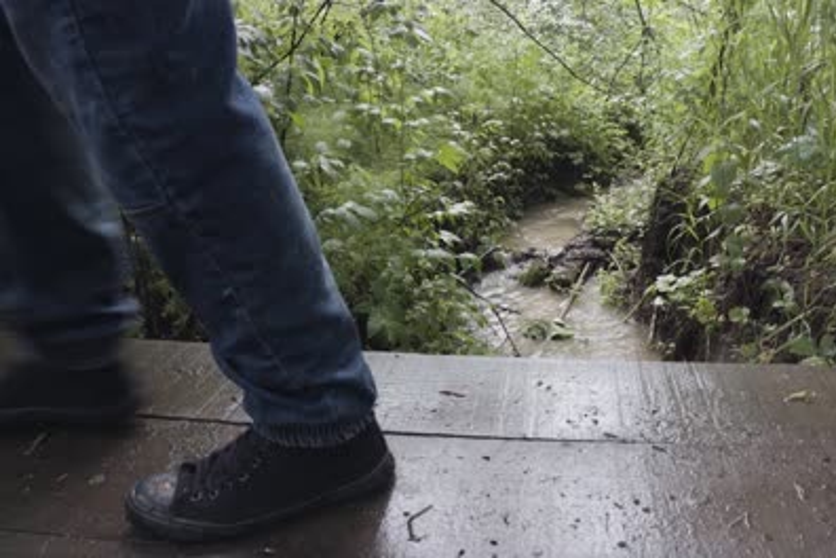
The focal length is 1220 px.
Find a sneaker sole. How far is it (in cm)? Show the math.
Location: (271, 518)
Endpoints: (138, 527), (393, 480)
Apparent size = sqrt((393 - 138)**2 + (527 - 480)**2) = 259 px
Real size ~ 28.9 cm
Distance = focal length * real size / apparent size = 1220 * 28.9 / 259 = 136.1 cm
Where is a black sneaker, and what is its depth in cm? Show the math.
Location: (258, 485)
Endpoints: (127, 512), (391, 457)
Apparent size = sqrt((391 - 127)**2 + (512 - 457)**2) = 270 px
Real size ~ 30.4 cm
Distance = focal length * real size / apparent size = 1220 * 30.4 / 270 = 137.4 cm
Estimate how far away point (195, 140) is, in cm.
123.2
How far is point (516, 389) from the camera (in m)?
1.694
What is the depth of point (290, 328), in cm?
130.6
